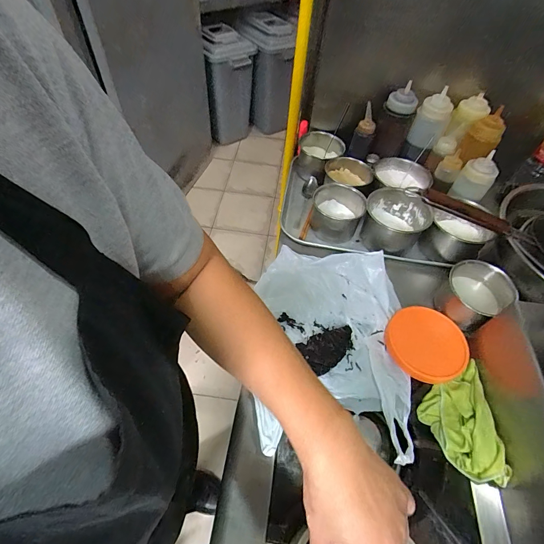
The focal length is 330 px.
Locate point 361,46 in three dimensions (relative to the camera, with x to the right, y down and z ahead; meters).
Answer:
(0.200, -0.502, 0.726)

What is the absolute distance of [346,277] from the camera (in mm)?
670

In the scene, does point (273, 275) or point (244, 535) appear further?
point (273, 275)

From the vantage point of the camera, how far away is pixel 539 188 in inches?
27.97

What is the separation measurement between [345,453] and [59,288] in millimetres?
241

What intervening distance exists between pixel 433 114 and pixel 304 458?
727mm

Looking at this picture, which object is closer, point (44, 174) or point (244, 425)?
point (44, 174)

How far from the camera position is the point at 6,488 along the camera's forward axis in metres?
0.172

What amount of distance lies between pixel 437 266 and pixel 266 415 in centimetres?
47.8

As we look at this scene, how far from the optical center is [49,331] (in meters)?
0.165

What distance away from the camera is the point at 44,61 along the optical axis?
16.6 centimetres

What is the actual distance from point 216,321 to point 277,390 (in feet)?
0.273

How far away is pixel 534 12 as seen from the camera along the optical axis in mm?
534

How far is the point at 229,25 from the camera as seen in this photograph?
1520 millimetres

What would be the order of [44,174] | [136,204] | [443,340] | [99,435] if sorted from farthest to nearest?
[443,340]
[136,204]
[99,435]
[44,174]

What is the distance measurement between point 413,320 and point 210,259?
1.481 feet

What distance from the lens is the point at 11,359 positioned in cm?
15.8

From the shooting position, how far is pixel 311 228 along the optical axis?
75.8cm

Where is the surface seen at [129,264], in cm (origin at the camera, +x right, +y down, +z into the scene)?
(-10.2, -0.5, 23.3)

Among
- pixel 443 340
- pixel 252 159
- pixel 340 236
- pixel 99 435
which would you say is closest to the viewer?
pixel 99 435

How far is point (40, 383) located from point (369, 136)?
810 mm

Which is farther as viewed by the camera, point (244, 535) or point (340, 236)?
point (340, 236)

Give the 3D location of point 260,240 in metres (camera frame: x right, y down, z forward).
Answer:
(-0.059, -0.169, 1.743)
